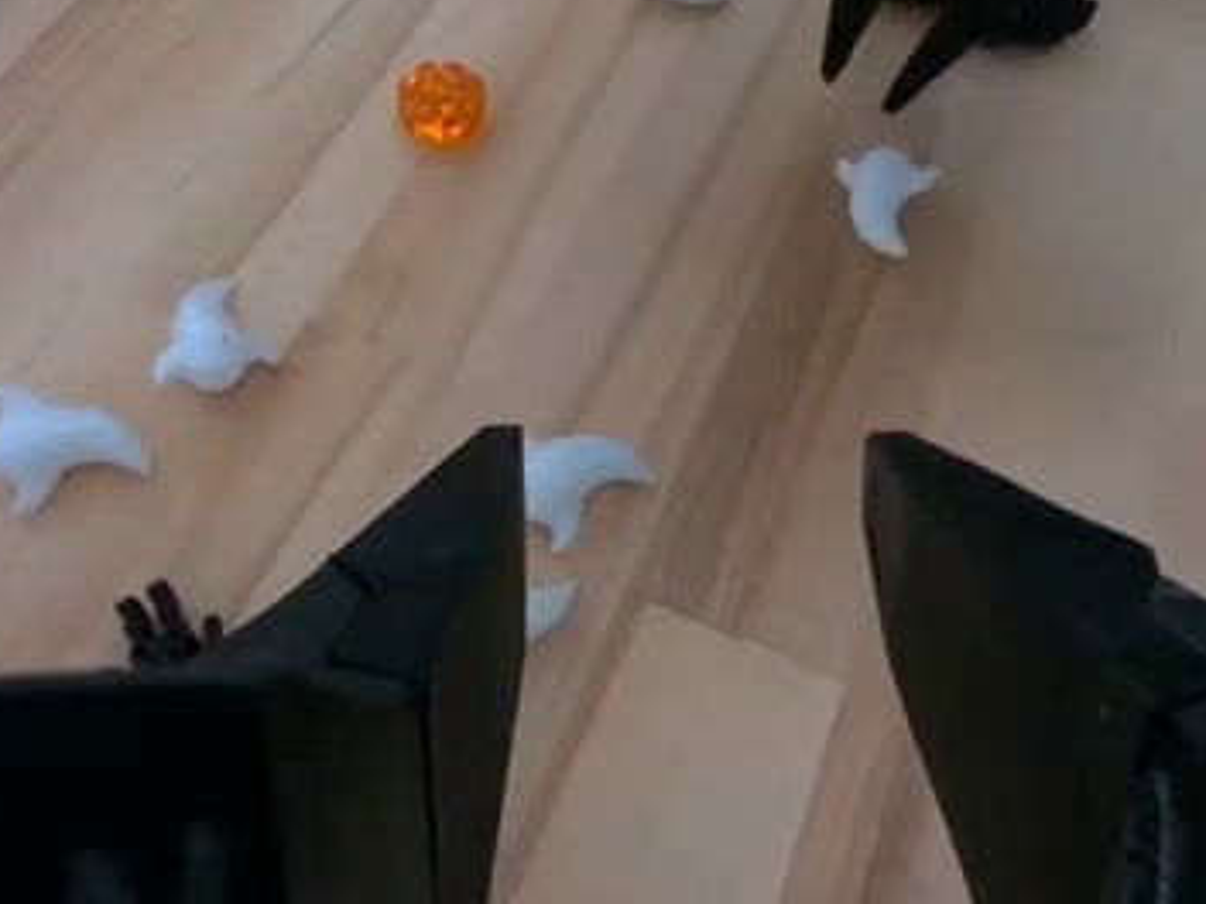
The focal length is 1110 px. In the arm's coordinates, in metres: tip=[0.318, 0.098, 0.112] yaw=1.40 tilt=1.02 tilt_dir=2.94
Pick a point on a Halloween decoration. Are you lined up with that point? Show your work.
Halloween decoration: pixel (443, 107)
Where the gripper would land if it went straight down: (667, 803)
Offset right in the image ≈ -0.057 m
Offset up in the image ≈ 0.161 m
Image right, in the arm's axes = (cos(yaw), sin(yaw)) = (cos(1.40), sin(1.40)) = (0.170, 0.985)
Image up, in the arm's axes = (-sin(yaw), cos(yaw)) = (-0.985, 0.170)
Move = offset right * image right + offset up * image up = -0.057 * (0.170, 0.985) + 0.161 * (-0.985, 0.170) = (-0.168, -0.029) m
New position = tip + move = (0.318, 0.098) + (-0.168, -0.029) = (0.150, 0.069) m
Distance to move = sqrt((-0.168)^2 + (-0.029)^2) = 0.170 m
Lined up (within 0.02 m)? 0.170 >= 0.02, so no
